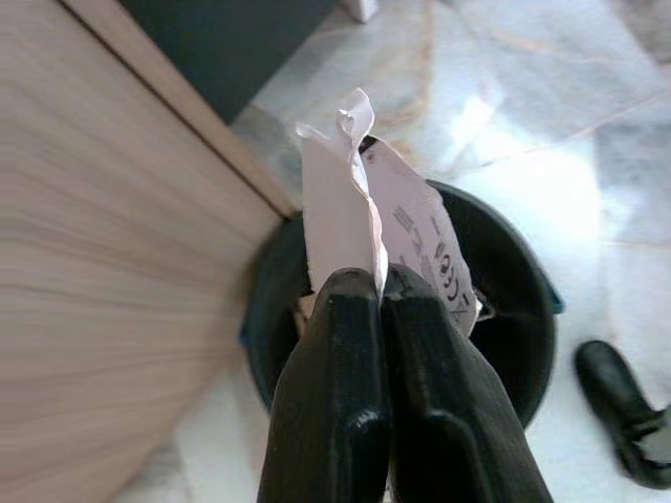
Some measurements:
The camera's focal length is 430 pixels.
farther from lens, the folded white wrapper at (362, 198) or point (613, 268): point (613, 268)
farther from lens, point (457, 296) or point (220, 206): point (220, 206)
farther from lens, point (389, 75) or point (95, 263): point (389, 75)
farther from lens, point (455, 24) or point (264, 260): point (455, 24)
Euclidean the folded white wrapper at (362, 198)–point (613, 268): 0.67 m
